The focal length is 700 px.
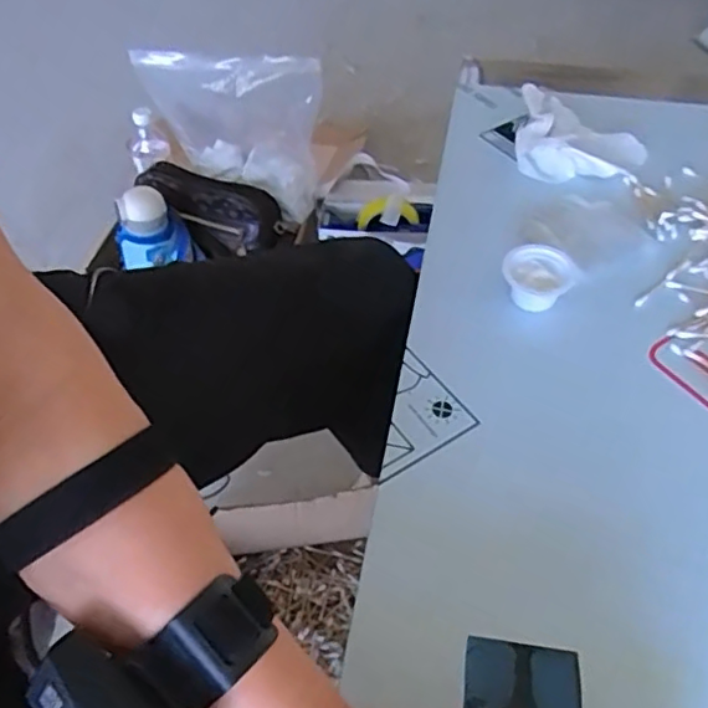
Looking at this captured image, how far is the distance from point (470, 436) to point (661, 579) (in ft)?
0.46

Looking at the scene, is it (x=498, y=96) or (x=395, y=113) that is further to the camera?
(x=395, y=113)

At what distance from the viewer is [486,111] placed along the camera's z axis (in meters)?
0.72

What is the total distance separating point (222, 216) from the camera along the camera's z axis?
1.11 metres

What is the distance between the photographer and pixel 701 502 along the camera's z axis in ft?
1.41

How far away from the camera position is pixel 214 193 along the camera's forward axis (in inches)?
43.29

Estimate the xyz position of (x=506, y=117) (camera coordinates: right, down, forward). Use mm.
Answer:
(155, -240, 707)

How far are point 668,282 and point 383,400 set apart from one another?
0.851ft

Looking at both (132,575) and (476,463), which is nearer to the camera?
(132,575)

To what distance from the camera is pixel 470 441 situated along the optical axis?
0.47 meters

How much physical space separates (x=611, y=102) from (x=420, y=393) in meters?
0.45

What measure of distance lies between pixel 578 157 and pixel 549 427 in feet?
0.91

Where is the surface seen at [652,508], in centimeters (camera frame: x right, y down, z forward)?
(18.5, 9.6, 43.1)

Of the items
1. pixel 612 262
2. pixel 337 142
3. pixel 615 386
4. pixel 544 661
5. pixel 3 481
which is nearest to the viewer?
pixel 3 481

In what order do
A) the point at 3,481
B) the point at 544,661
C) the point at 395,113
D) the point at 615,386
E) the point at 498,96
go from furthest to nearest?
the point at 395,113
the point at 498,96
the point at 615,386
the point at 544,661
the point at 3,481

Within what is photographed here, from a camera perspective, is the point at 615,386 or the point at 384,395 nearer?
the point at 615,386

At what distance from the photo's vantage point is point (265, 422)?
684 millimetres

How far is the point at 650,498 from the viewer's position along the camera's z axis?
43.5cm

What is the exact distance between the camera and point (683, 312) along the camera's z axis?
1.732ft

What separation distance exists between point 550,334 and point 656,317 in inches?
3.11

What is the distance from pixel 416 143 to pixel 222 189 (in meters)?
0.55

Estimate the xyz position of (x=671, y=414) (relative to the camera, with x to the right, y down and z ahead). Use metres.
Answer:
(0.219, 0.041, 0.479)

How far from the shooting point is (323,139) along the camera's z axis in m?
1.47
